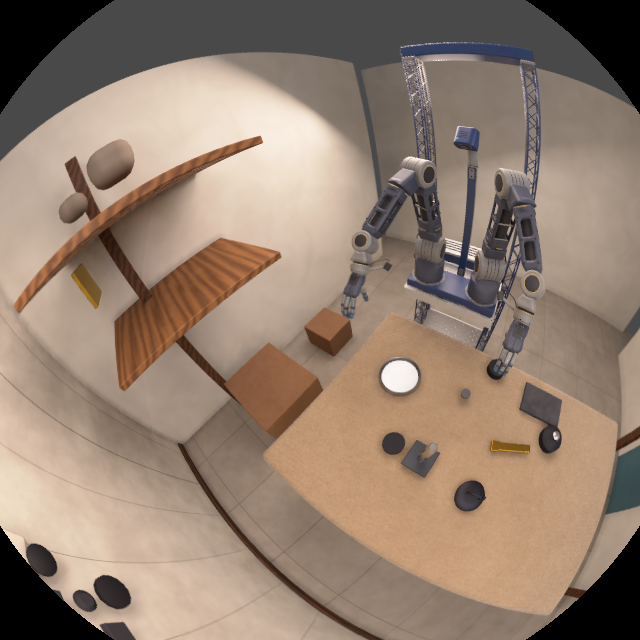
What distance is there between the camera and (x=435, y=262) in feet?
2.91

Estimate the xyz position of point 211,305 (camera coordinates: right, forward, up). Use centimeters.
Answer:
(-38.0, 74.1, 5.1)

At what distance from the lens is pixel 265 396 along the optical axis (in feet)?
4.33

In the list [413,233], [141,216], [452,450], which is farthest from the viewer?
[413,233]

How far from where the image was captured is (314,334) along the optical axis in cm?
180.6

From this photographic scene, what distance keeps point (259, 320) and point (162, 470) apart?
129.1cm

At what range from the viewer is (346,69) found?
1152 mm

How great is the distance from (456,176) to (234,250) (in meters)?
2.37

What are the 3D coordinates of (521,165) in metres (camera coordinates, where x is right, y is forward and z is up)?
(1.917, 1.207, 1.470)

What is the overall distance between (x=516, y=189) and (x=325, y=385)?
1626 millimetres

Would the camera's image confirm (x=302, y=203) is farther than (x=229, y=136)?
Yes

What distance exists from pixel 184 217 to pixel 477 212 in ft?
8.88

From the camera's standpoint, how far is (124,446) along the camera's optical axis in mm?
800

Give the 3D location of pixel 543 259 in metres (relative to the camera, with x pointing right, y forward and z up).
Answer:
(2.447, 1.592, 0.662)

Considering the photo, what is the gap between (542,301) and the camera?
1.64 metres

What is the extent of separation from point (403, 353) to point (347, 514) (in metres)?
0.67

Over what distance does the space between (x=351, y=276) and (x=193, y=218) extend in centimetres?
96.2

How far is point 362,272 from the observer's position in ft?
2.31

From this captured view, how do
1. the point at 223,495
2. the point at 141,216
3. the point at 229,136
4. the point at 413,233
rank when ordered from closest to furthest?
the point at 141,216
the point at 229,136
the point at 223,495
the point at 413,233

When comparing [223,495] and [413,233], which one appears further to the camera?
[413,233]

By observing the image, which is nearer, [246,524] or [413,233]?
[246,524]

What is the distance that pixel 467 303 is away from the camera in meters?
0.83

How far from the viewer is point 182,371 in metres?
1.34
